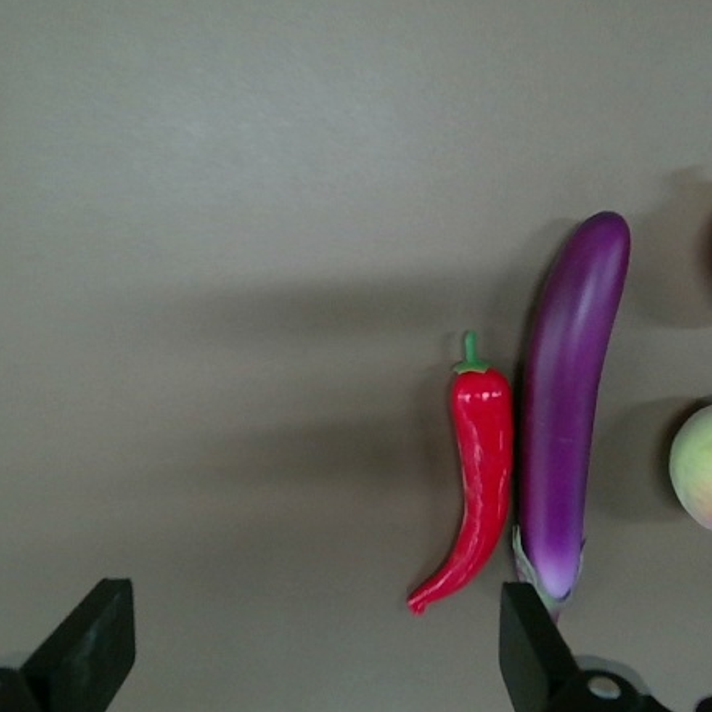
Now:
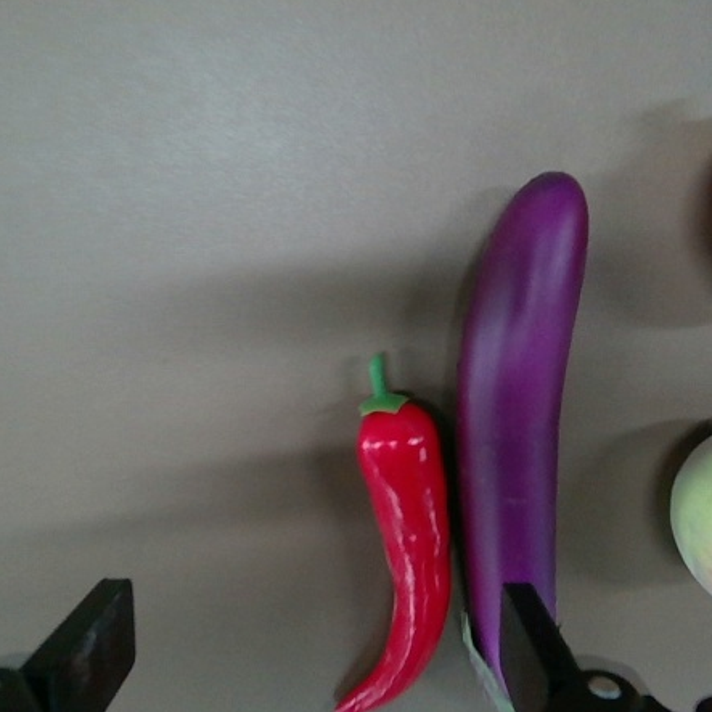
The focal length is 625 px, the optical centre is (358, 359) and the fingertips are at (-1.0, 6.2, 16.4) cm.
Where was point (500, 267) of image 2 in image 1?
[565, 277]
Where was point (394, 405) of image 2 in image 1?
[482, 368]
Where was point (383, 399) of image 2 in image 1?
[473, 363]
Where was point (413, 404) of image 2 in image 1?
[495, 368]
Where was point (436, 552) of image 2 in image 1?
[502, 477]
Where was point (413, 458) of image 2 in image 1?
[493, 407]
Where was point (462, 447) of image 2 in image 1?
[528, 401]
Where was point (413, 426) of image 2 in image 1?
[495, 383]
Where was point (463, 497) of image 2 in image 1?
[525, 438]
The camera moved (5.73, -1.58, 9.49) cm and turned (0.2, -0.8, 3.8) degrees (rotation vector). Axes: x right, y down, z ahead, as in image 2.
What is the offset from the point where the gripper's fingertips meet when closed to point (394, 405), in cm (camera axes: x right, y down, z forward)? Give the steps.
Same point in image 1: (482, 368)
Lens distortion: small
With the camera's turn undone = (482, 368) rotated by (-0.2, 0.8, -3.8) degrees = (491, 362)
Shift in x = 491 - 394 = 97 px
Pixels from centre = 491 - 358 = 133 px
Depth = (focal length * move right - pixels from centre * move ahead) / shift = (625 * 5.73 - 133 * 9.49) / 97 = (3581.25 - 1262.17) / 97 = 2319.08 / 97 = 23.9 cm
Right of the camera = (x - centre x) * depth / focal length = (394 - 358) * 23.9 / 625 = 1.4 cm
Down from the camera = (y - centre y) * depth / focal length = (405 - 359) * 23.9 / 625 = 1.8 cm
Offset = (right, down, depth) - fingertips = (1.4, 1.8, 23.9) - (-1.0, 6.2, 16.4) = (2.4, -4.4, 7.5) cm
Would closing now pinch that exact spot? no
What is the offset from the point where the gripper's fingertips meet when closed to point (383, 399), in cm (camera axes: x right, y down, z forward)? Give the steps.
Same point in image 1: (473, 363)
Lens distortion: small
With the camera's turn undone = (473, 363) rotated by (-0.2, 0.8, -3.8) degrees = (482, 357)
Shift in x = 482 - 383 = 99 px
Pixels from centre = 482 - 358 = 124 px
Depth = (focal length * move right - pixels from centre * move ahead) / shift = (625 * 5.73 - 124 * 9.49) / 99 = (3581.25 - 1176.76) / 99 = 2404.49 / 99 = 24.3 cm
Right of the camera = (x - centre x) * depth / focal length = (383 - 358) * 24.3 / 625 = 1.0 cm
Down from the camera = (y - centre y) * depth / focal length = (399 - 359) * 24.3 / 625 = 1.6 cm
Offset = (right, down, depth) - fingertips = (1.0, 1.6, 24.3) - (-1.0, 6.2, 16.4) = (2.0, -4.6, 7.9) cm
Would closing now pinch that exact spot? no
